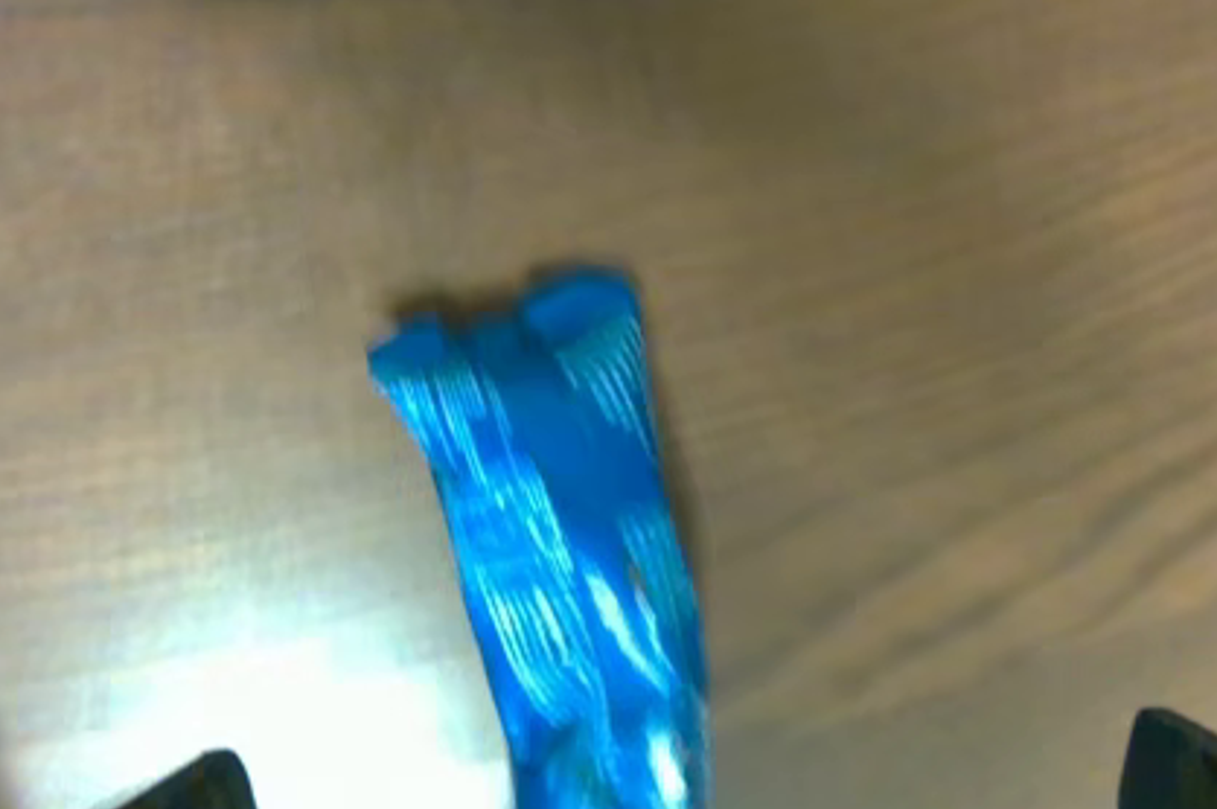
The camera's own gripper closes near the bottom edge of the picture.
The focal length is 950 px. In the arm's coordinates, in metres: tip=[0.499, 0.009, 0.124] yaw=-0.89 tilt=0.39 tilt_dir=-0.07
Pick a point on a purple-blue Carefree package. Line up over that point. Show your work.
Purple-blue Carefree package: pixel (516, 388)
Going straight down, the gripper lands at: (520, 547)
Offset right in the picture ≈ 0.001 m
Offset up in the picture ≈ 0.034 m
Picture right, in the arm's axes = (cos(yaw), sin(yaw)) = (cos(-0.89), sin(-0.89)) = (0.629, -0.777)
Picture up, in the arm's axes = (-sin(yaw), cos(yaw)) = (0.777, 0.629)
Move = offset right × picture right + offset up × picture up = 0.001 × (0.629, -0.777) + 0.034 × (0.777, 0.629) = (0.027, 0.021) m
New position = tip + move = (0.499, 0.009) + (0.027, 0.021) = (0.526, 0.030) m
Length of the move = √(0.027² + 0.021²) = 0.034 m
Already lined up (within 0.02 m)? 0.034 ≥ 0.02, so no
